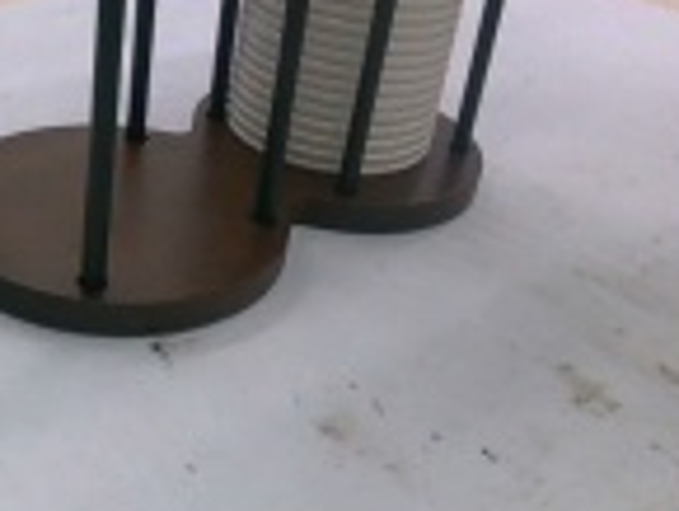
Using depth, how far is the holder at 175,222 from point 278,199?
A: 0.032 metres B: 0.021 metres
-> A
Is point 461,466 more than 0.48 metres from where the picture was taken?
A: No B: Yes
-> A
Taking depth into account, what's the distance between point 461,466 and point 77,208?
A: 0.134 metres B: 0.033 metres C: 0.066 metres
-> A
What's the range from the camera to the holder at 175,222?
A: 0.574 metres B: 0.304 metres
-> B
